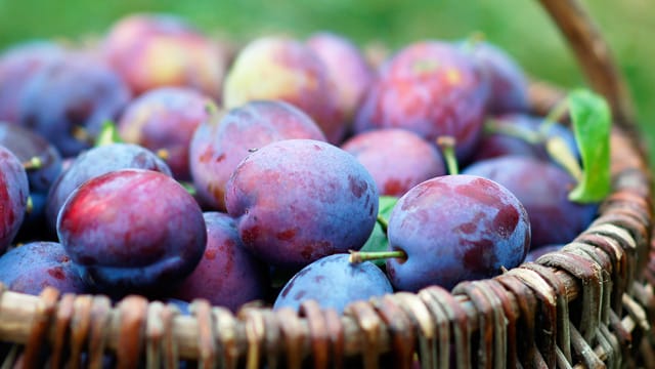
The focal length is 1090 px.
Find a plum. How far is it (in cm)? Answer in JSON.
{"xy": [301, 201], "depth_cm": 30.0}
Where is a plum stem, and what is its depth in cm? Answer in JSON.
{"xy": [512, 131], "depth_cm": 42.8}
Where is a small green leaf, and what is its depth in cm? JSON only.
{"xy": [592, 145], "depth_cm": 37.6}
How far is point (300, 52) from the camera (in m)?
0.423
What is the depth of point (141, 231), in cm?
28.3
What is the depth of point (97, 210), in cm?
28.5
